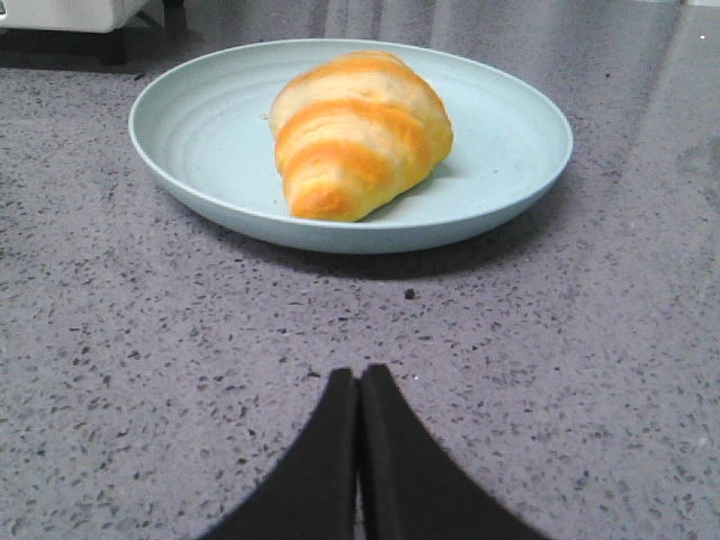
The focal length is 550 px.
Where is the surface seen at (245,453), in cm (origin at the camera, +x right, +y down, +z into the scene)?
(-3.1, 5.1, 14.4)

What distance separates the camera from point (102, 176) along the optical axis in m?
0.247

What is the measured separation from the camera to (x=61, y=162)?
254 millimetres

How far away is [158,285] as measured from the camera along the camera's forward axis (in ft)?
0.632

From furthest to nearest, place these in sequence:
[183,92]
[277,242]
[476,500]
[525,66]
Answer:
[525,66]
[183,92]
[277,242]
[476,500]

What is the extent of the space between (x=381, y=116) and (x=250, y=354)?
4.25 inches

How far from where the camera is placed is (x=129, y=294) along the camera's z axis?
0.188 m

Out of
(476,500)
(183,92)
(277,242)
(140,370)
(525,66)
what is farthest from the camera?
(525,66)

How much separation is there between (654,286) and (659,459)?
7.6 cm

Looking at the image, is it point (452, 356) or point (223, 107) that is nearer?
point (452, 356)

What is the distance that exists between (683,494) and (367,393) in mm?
98

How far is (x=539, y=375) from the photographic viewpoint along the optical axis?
0.556 feet

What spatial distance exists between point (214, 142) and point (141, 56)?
145 millimetres

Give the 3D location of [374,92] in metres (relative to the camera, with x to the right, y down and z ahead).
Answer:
(0.004, -0.067, 0.223)

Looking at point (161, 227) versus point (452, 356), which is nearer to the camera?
point (452, 356)

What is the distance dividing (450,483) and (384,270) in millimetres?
135

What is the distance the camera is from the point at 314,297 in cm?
19.2

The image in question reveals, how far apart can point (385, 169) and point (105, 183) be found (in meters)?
0.125

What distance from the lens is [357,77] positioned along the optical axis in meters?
0.225

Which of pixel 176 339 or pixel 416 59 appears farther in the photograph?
pixel 416 59

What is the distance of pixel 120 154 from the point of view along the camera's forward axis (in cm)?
26.3

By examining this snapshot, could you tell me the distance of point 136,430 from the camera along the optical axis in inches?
5.80

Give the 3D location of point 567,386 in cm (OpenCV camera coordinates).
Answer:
(6.1, 3.9, 16.7)
